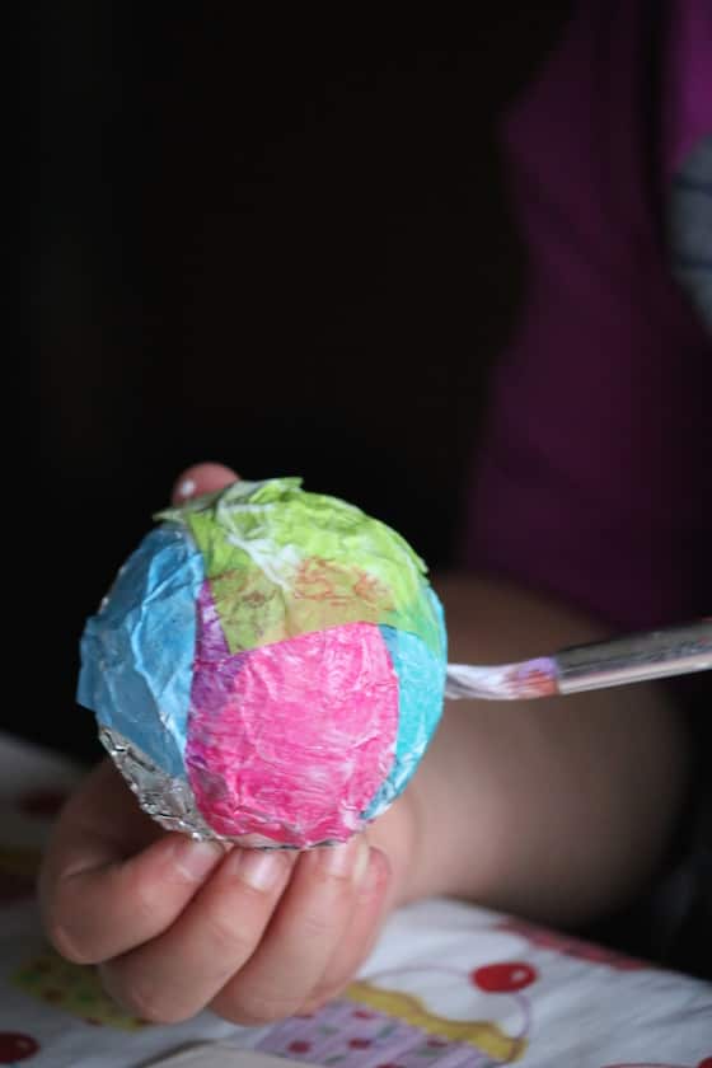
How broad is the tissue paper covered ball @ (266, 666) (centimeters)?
Best guess: 6.5 cm.
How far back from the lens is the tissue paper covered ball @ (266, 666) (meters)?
0.348 m.
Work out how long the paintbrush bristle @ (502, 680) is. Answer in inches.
0.8 in, roughly.
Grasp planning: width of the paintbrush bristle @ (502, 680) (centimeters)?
Approximately 0.7 cm.
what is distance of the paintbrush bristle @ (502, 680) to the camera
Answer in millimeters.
371 mm from the camera.
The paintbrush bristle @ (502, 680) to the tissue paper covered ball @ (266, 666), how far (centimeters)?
About 4.9 cm, straight-line.
